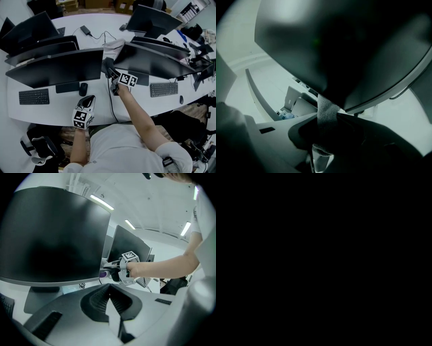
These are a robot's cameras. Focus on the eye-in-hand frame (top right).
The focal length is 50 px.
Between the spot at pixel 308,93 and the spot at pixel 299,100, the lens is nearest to the spot at pixel 299,100.
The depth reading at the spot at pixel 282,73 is 1.69 m.
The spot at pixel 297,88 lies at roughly 1.70 m from the camera.
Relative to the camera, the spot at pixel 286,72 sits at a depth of 1.83 m.
